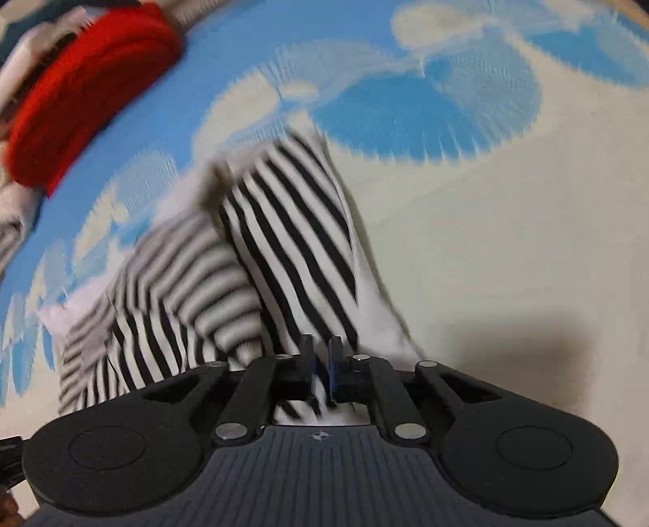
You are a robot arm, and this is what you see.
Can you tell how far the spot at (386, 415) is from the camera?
Close to 6.3cm.

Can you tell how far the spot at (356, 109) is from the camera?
Close to 26.9cm.

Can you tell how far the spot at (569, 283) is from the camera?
Close to 15.2cm.

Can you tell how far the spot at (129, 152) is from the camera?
Close to 44.2cm.

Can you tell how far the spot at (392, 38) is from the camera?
Close to 29.7cm.

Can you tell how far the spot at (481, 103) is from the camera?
Close to 22.1cm.

